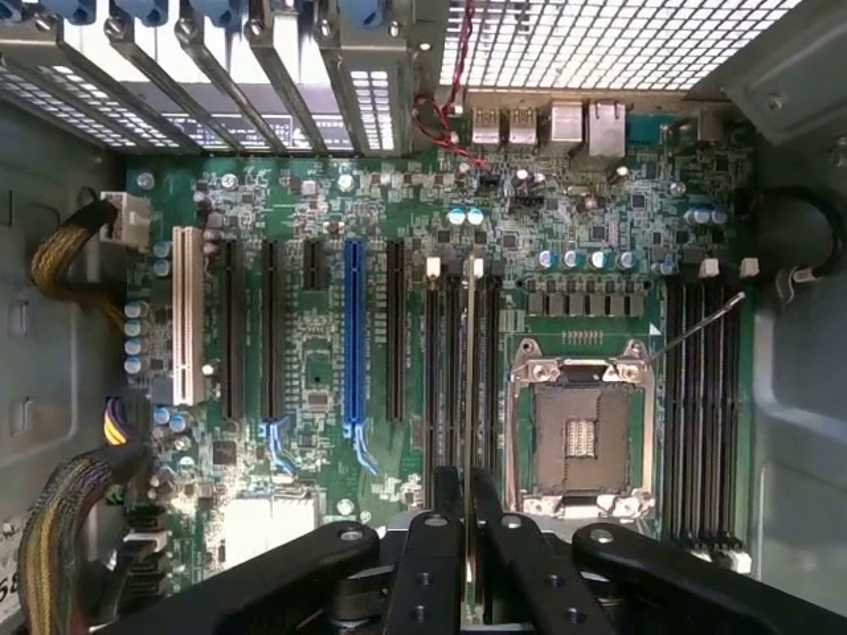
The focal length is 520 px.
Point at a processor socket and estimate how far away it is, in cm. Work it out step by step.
Pixel: (579, 430)
Opposite edges: (506, 427), (654, 428)
Span in pixels = sqrt((654 - 506)**2 + (428 - 427)**2) = 148 px
Real span ~ 7.7 cm
Depth = focal length * real span / span in pixels = 520 * 7.7 / 148 = 27.1 cm
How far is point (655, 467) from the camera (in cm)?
27.0
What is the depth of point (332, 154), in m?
0.259
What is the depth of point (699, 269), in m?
0.258
